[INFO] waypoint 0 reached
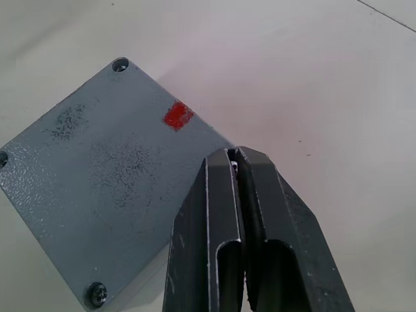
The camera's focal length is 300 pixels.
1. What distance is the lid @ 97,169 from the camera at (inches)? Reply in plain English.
The distance from the camera to the lid @ 97,169 is 4.3 in.
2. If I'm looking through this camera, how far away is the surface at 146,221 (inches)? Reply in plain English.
The surface at 146,221 sits 3.9 in from the camera.
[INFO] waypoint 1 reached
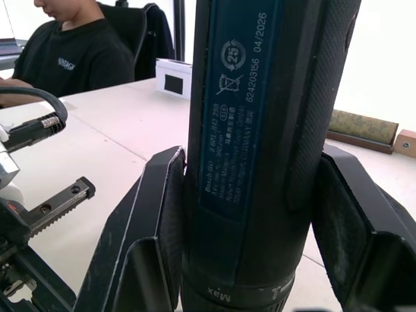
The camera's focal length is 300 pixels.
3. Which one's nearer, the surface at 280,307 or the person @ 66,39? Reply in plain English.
Looking at the surface at 280,307 and the person @ 66,39, the camera sits closer to the surface at 280,307.
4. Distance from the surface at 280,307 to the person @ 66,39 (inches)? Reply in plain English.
distance from the person @ 66,39 to the surface at 280,307 is roughly 39.9 in
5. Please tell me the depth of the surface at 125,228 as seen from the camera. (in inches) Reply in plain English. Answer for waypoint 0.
The estimated depth of the surface at 125,228 from the camera is 3.9 in.
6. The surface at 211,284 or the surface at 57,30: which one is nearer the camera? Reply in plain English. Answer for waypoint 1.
Of the surface at 211,284 and the surface at 57,30, nearest the camera position is the surface at 211,284.
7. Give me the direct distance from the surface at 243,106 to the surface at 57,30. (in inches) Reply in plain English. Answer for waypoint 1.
The direct distance between the surface at 243,106 and the surface at 57,30 works out to 41.9 in.
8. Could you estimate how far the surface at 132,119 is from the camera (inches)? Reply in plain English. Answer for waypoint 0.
Looking through the camera, the surface at 132,119 is about 4.6 in away.
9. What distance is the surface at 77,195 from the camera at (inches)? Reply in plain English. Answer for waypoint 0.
The camera is separated from the surface at 77,195 by 4.2 in.
